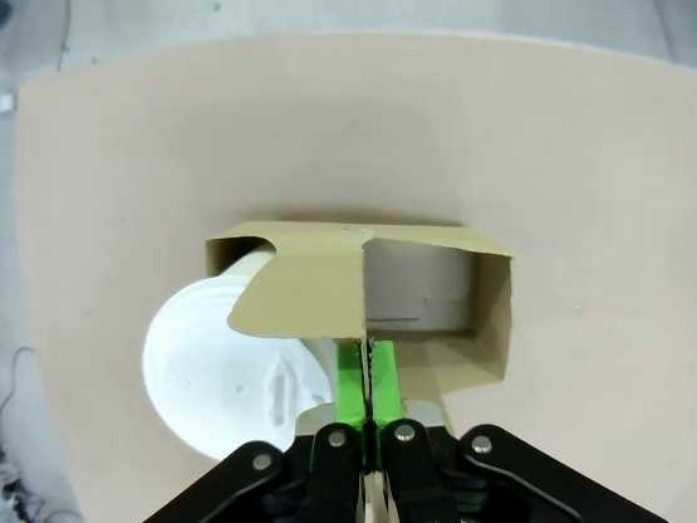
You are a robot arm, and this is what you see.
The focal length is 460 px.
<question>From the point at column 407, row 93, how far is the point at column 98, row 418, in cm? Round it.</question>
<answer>I get 42 cm.</answer>
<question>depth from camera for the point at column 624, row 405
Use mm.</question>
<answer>Estimated at 374 mm.</answer>
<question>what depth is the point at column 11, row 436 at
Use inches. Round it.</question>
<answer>56 in from the camera.</answer>
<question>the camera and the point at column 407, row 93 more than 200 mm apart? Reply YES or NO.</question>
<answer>YES</answer>
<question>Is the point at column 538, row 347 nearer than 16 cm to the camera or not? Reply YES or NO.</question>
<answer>NO</answer>
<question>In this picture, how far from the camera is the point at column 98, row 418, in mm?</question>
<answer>I'd say 397 mm.</answer>
